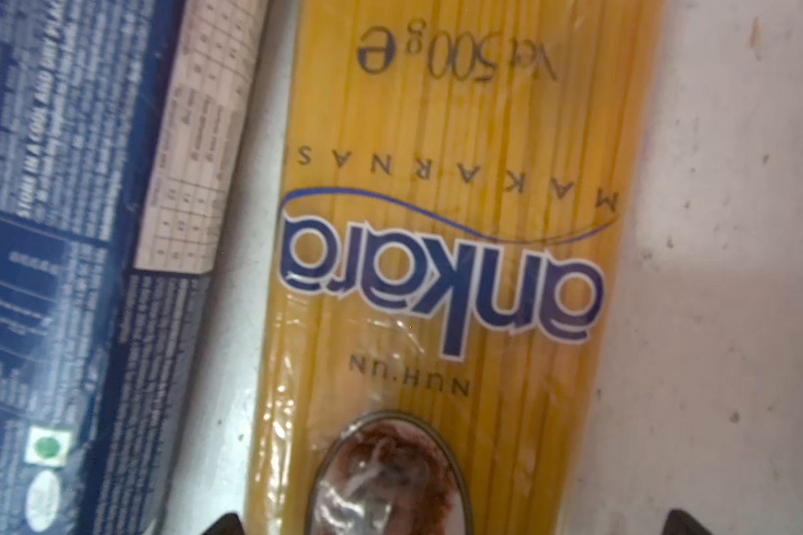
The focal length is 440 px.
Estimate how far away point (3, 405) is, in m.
0.096
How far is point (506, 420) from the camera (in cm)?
9.6
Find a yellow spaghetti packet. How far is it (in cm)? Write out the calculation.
Position in the image: (481, 10)
Endpoints: (274, 266), (606, 301)
Size in the image = √((606 - 274)² + (301 - 266)²) = 334 px
Actual size ≈ 7.6 cm
Depth = focal length · actual size / size in the image = 440 · 7.6 / 334 = 10.0 cm
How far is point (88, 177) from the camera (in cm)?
9.1
